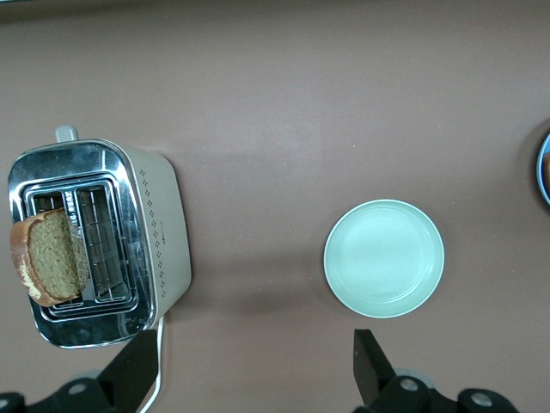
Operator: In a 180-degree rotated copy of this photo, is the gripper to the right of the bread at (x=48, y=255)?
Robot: no
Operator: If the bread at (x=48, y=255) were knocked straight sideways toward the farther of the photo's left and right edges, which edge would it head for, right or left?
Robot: right
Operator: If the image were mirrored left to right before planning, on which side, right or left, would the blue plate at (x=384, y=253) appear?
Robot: left
